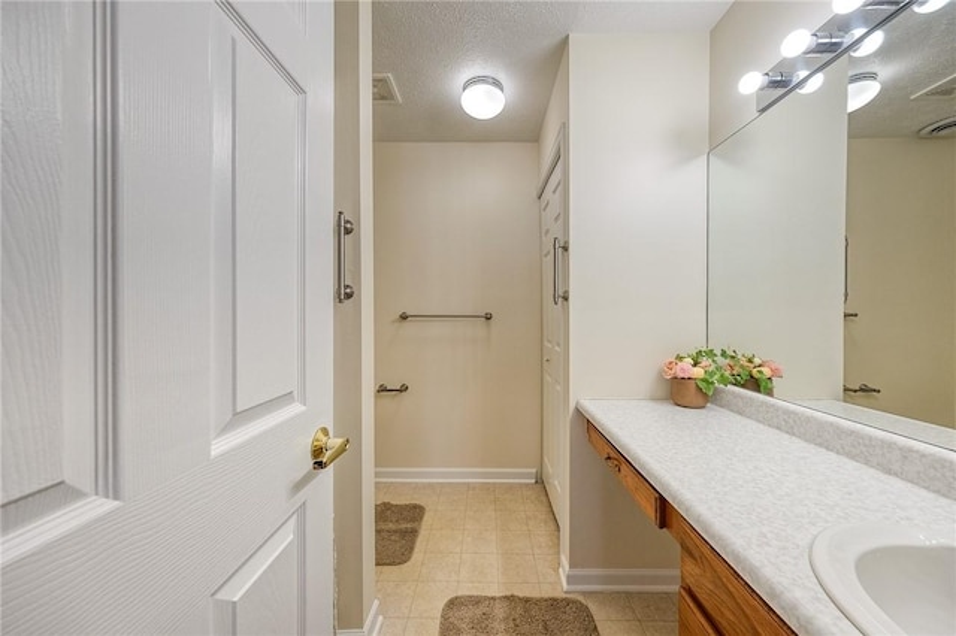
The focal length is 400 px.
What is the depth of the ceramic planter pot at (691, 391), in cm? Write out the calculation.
Endpoints: (670, 395), (709, 396)
True size ≈ 14.7 cm
Size in pixels = √((709 − 670)² + (396 − 395)²) = 39 px
Distance = focal length × true size / size in pixels = 400 × 14.7 / 39 = 150.8 cm
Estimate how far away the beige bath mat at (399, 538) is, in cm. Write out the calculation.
Endpoints: (399, 503), (399, 565)
True size ≈ 33.0 cm
Size in pixels = 565 − 503 = 62 px
Distance = focal length × true size / size in pixels = 400 × 33.0 / 62 = 212.9 cm
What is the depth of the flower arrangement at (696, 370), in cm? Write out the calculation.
Endpoints: (668, 359), (729, 384)
True size ≈ 24.9 cm
Size in pixels = √((729 − 668)² + (384 − 359)²) = 66 px
Distance = focal length × true size / size in pixels = 400 × 24.9 / 66 = 150.9 cm
